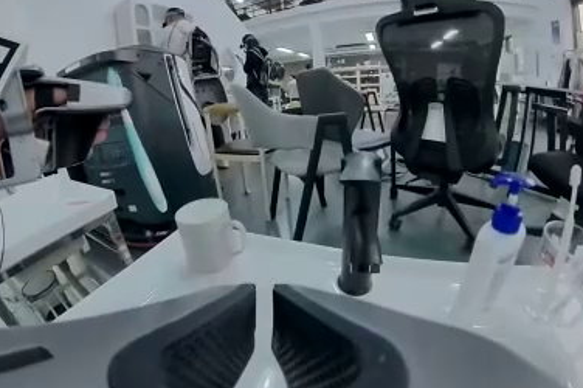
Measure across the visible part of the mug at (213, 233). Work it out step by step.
Real size ≈ 9.8 cm
Edge pixels: (183, 242), (243, 225)
Size in pixels = √((243 − 183)² + (242 − 225)²) = 62 px
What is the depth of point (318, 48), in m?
5.113
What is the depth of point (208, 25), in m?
3.191
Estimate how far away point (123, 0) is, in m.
1.870
